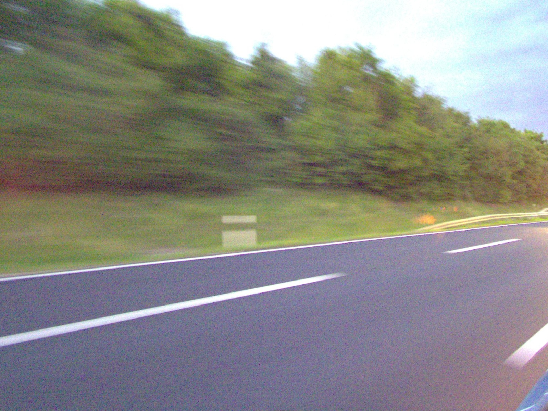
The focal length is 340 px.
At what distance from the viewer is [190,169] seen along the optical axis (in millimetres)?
15242

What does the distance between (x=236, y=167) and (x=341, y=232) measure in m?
6.36

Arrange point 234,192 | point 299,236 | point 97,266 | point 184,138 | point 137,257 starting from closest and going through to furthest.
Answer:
point 97,266 < point 137,257 < point 299,236 < point 184,138 < point 234,192

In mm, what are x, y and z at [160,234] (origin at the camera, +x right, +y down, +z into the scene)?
(-4119, 1023, 12572)

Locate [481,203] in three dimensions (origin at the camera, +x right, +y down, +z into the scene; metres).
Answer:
(21.88, -0.17, 35.08)

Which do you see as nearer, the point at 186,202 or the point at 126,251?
the point at 126,251

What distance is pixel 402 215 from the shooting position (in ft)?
74.4

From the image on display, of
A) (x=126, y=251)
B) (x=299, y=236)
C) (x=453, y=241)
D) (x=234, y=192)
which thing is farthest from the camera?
(x=234, y=192)

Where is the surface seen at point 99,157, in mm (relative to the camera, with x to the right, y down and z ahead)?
(-6487, -1734, 12874)

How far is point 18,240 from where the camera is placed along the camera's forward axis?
32.9ft

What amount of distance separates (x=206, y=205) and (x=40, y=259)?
6785 millimetres

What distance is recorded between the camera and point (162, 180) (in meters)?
14.7

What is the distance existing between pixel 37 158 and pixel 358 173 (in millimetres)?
17711

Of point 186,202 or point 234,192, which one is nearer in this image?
point 186,202

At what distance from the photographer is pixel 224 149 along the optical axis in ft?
59.5

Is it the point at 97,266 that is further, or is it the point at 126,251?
the point at 126,251

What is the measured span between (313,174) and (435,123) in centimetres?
1851

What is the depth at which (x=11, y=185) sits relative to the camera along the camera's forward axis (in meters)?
11.8

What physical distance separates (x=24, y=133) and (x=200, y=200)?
6.64 metres

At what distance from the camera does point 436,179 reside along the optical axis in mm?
28930

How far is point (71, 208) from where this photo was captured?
1192 cm

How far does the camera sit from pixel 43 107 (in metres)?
12.5

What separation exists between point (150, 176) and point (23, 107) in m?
4.87
